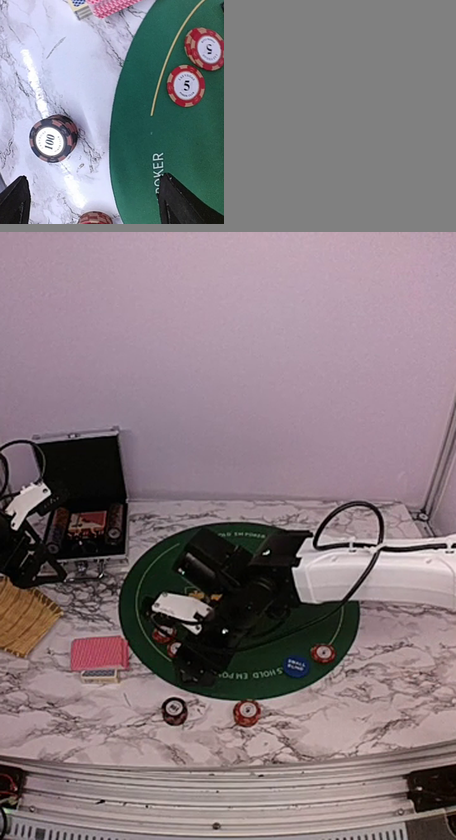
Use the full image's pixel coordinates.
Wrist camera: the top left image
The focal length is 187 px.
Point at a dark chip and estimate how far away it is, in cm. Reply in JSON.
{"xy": [53, 138], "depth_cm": 15.4}
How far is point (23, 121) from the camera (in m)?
0.185
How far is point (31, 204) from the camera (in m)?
0.185
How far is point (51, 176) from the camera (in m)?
0.182
